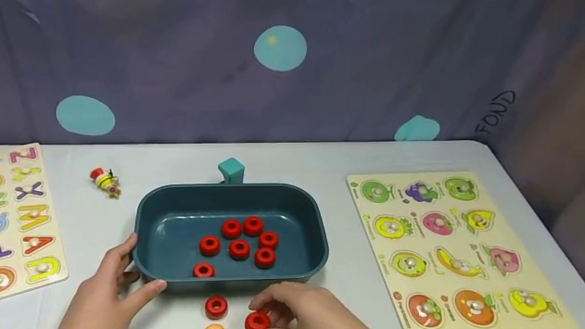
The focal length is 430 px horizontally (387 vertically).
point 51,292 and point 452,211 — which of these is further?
point 452,211

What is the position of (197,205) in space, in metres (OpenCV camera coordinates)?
(-0.135, 0.066, 0.604)

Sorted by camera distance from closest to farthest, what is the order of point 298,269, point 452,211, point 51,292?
point 51,292, point 298,269, point 452,211

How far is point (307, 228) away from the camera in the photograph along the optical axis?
0.60 metres

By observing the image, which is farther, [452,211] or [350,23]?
[452,211]

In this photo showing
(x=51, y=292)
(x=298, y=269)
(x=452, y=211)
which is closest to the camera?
(x=51, y=292)

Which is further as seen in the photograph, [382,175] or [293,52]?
[382,175]

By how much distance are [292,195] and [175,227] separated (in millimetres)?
172

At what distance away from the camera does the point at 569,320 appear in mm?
597

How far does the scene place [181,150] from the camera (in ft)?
2.47

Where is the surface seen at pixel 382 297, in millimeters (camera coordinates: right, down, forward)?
(116, 192, 580)

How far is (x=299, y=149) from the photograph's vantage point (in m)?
0.79

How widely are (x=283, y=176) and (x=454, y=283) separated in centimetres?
30.1

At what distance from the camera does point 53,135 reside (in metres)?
0.69

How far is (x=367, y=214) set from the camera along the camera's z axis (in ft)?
2.23

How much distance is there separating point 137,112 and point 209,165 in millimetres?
155

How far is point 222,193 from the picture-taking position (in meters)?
0.61

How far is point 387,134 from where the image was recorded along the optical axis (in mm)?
811

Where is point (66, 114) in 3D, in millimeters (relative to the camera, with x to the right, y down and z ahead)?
(-360, -89, 655)

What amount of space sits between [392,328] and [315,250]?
0.14 m

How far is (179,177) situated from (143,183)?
5.9 cm

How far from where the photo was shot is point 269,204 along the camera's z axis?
0.62m

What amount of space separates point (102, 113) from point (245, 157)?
249 mm
